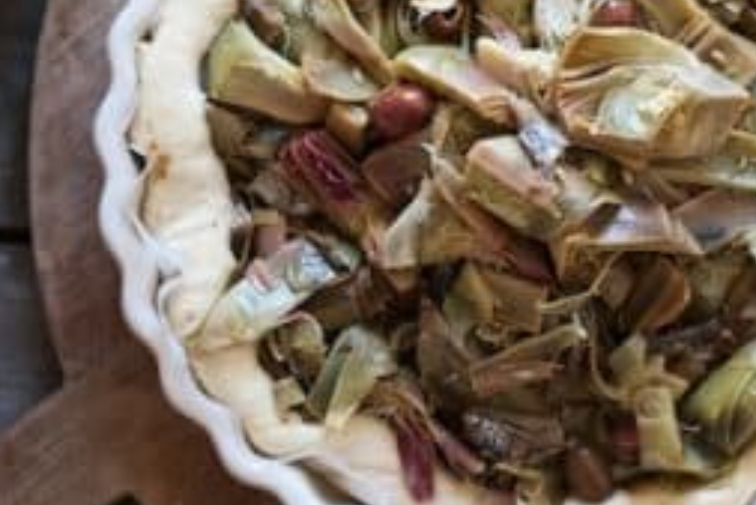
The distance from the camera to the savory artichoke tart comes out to 101.9 cm.
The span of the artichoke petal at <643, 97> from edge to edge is 3.7 cm.
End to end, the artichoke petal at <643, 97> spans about 5.5 cm.
